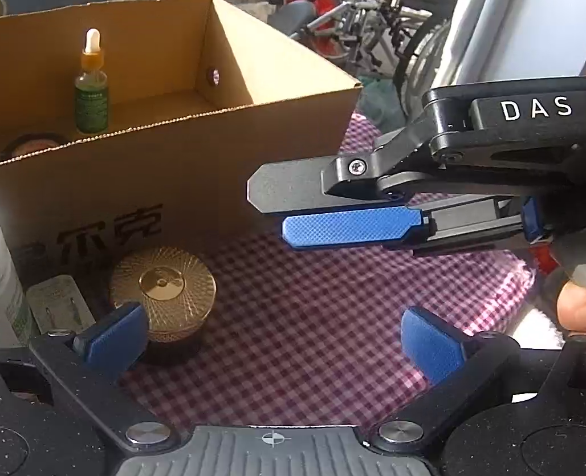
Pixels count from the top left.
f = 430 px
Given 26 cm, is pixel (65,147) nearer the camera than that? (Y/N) Y.
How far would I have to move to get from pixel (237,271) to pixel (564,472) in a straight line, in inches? That's roughly 9.6 in.
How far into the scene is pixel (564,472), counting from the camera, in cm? Looks like 4.8 cm.
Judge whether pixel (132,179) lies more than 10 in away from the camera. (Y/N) N.
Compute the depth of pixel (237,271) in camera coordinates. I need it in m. 0.278 m from the camera.
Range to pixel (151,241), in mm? The depth is 247 mm.
